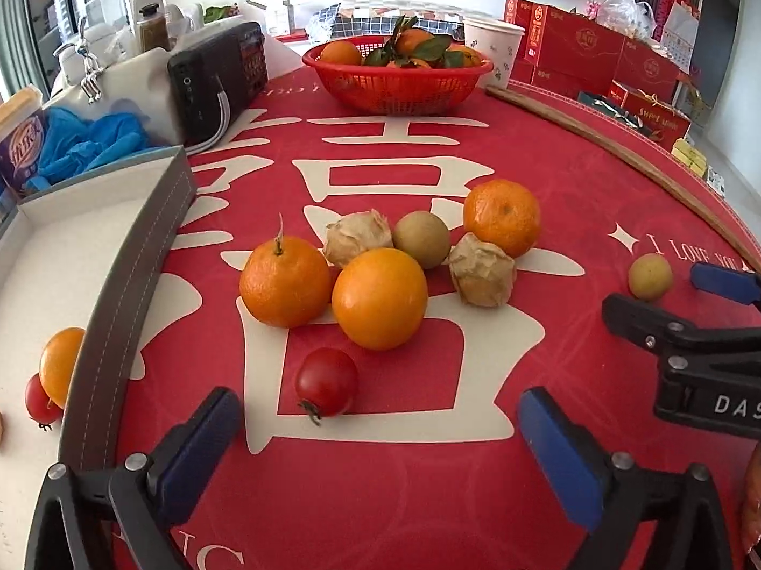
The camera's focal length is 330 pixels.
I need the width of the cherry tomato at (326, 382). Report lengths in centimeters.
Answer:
The cherry tomato at (326, 382): about 2.2 centimeters.
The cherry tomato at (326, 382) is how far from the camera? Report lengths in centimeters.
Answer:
Looks like 9.9 centimeters.
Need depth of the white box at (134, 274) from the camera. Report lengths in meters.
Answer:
About 0.121 meters from the camera.
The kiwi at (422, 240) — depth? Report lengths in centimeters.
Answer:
I'd say 13.1 centimeters.
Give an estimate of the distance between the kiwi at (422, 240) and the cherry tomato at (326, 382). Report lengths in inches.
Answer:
roughly 2.6 inches
